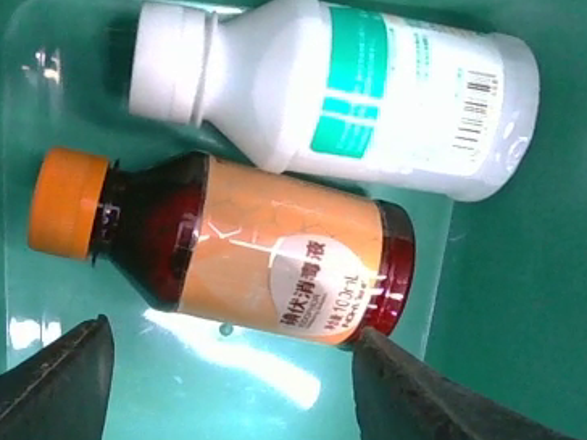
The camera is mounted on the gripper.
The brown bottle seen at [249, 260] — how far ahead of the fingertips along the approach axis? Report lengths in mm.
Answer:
27
